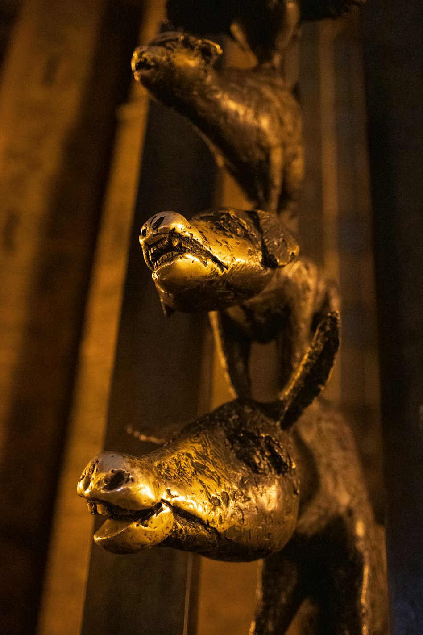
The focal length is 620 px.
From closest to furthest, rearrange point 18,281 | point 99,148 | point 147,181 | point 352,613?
point 352,613 → point 147,181 → point 18,281 → point 99,148

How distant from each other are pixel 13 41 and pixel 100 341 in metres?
0.83

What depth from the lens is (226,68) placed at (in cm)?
73

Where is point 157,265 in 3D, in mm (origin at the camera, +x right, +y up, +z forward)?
(-44, 42, 515)

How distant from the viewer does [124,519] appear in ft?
1.40

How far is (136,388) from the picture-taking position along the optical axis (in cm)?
94

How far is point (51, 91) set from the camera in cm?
151

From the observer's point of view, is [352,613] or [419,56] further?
[419,56]

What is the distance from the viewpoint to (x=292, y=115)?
77 centimetres

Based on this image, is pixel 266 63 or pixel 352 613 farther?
pixel 266 63

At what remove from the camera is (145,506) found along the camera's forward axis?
0.42m

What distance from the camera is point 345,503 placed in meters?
0.66

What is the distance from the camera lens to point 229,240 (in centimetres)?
55

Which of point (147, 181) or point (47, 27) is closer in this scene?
point (147, 181)

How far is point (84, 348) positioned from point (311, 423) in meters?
0.80

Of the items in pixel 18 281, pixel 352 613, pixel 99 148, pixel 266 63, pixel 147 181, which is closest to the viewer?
pixel 352 613

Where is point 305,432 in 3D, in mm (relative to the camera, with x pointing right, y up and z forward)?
(102, -124, 673)

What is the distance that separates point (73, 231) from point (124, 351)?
56 centimetres

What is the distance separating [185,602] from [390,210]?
0.56 meters

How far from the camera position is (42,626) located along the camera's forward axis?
1133 millimetres

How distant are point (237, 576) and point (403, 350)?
526 mm

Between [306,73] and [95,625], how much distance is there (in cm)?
136

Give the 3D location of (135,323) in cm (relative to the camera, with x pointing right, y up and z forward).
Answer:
(-12, -1, 100)
